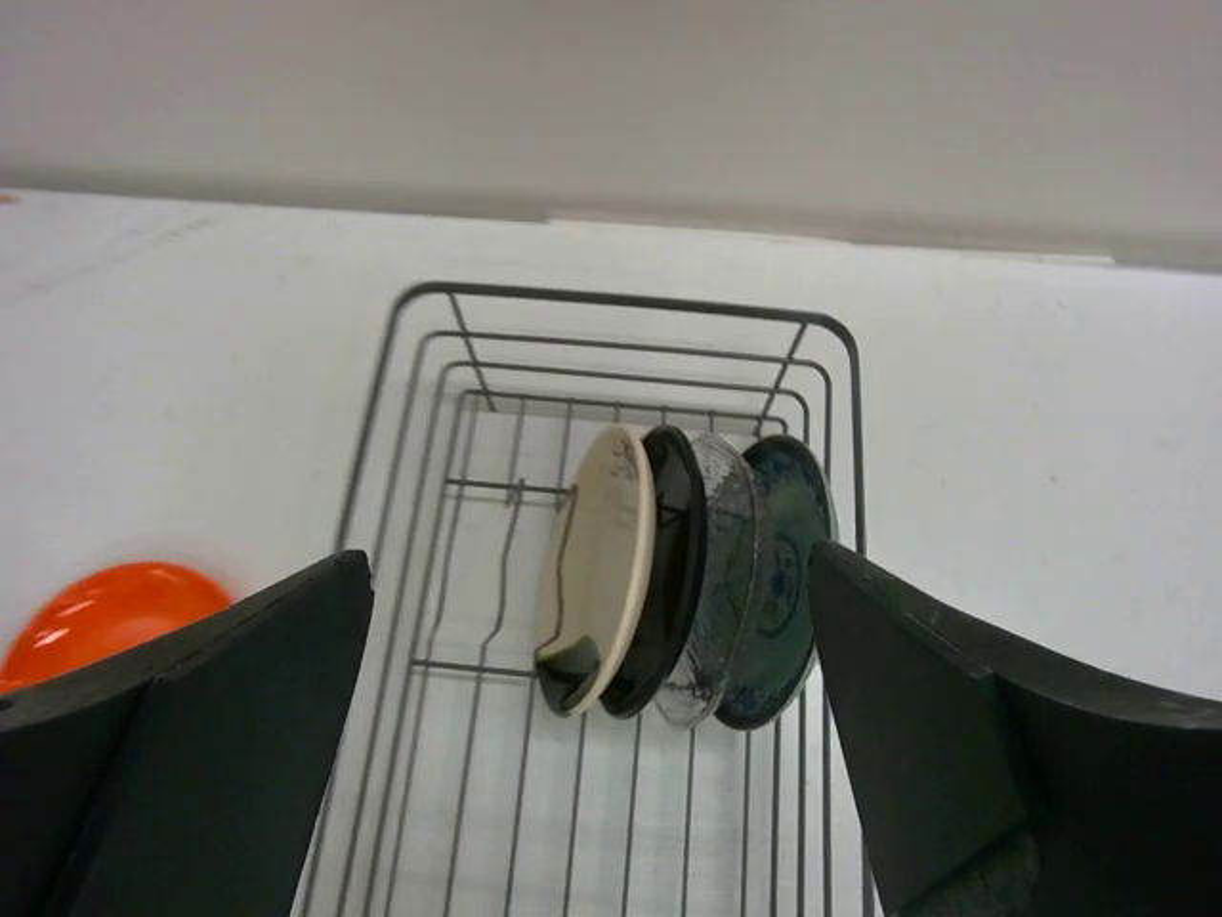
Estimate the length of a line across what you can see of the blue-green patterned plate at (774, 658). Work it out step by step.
Real size ≈ 13.5 cm
Opposite edges: (766, 722), (797, 439)
Apparent size = √((797 − 766)² + (722 − 439)²) = 285 px
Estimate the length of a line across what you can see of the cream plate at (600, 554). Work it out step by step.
Real size ≈ 14.1 cm
Opposite edges: (559, 711), (634, 434)
Apparent size = √((634 − 559)² + (711 − 434)²) = 287 px
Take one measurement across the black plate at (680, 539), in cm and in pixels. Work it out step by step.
Real size ≈ 12.8 cm
Opposite edges: (640, 709), (685, 435)
Apparent size = √((685 − 640)² + (709 − 435)²) = 278 px
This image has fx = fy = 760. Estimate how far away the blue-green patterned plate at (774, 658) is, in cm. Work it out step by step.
Distance = focal length × real size / apparent size = 760 × 13.5 / 285 = 36.0 cm
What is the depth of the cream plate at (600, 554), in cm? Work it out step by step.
Distance = focal length × real size / apparent size = 760 × 14.1 / 287 = 37.3 cm
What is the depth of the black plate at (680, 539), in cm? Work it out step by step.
Distance = focal length × real size / apparent size = 760 × 12.8 / 278 = 35.0 cm
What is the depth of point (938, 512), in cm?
48.0
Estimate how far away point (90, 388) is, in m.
0.51
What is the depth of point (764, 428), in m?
0.50
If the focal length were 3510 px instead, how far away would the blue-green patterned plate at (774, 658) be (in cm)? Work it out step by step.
Distance = focal length × real size / apparent size = 3510 × 13.5 / 285 = 166.3 cm
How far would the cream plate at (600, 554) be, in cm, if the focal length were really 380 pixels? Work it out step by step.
Distance = focal length × real size / apparent size = 380 × 14.1 / 287 = 18.7 cm
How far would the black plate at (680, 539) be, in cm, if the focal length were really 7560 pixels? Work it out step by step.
Distance = focal length × real size / apparent size = 7560 × 12.8 / 278 = 348.1 cm
